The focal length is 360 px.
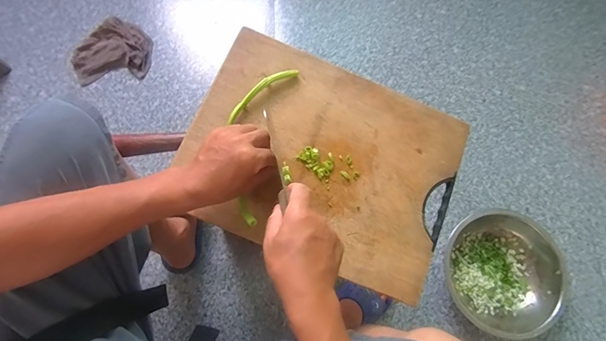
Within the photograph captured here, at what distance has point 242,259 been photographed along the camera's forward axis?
852 millimetres

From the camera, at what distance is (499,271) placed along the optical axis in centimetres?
84.8

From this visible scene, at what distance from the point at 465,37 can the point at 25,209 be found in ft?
3.620

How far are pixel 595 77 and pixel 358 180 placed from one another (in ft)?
3.065

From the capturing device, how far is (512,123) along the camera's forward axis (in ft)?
3.191

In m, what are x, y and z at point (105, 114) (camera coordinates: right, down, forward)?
(-0.517, -0.145, 0.932)

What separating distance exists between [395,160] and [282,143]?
173mm

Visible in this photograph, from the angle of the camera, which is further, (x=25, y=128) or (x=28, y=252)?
(x=25, y=128)

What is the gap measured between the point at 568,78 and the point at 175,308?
3.960 ft

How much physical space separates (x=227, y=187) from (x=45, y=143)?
19.6 cm

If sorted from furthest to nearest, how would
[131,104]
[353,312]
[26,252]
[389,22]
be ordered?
1. [389,22]
2. [131,104]
3. [353,312]
4. [26,252]

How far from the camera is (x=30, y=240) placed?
0.322 meters

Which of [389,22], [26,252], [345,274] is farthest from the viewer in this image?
[389,22]

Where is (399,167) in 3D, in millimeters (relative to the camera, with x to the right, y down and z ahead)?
(147, -5, 543)

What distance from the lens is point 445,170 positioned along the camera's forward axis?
54.7 cm

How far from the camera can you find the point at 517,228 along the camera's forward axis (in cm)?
84.9

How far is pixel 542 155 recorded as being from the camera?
953 mm

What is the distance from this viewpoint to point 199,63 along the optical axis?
0.988 m

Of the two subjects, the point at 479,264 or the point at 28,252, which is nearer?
the point at 28,252

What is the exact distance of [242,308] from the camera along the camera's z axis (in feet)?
2.706

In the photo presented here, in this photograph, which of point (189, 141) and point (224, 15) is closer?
point (189, 141)

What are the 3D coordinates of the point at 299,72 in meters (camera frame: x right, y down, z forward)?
(-0.005, -0.150, 0.546)

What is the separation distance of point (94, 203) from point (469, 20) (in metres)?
1.095
